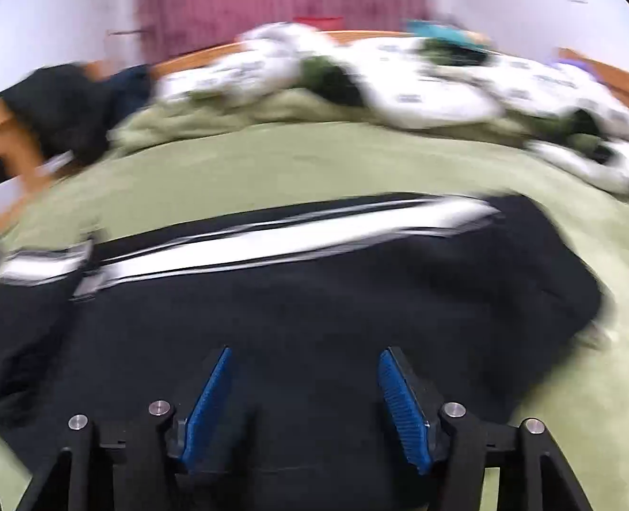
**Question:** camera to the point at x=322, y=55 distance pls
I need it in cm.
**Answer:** 57.6 centimetres

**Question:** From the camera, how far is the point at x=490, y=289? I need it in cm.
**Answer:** 17.5 centimetres

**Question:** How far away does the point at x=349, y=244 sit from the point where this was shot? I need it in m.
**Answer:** 0.219 metres

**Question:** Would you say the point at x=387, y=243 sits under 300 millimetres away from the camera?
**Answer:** Yes

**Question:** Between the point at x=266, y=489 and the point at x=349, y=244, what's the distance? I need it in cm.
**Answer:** 17.2 centimetres

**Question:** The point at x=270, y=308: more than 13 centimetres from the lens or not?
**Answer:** Yes

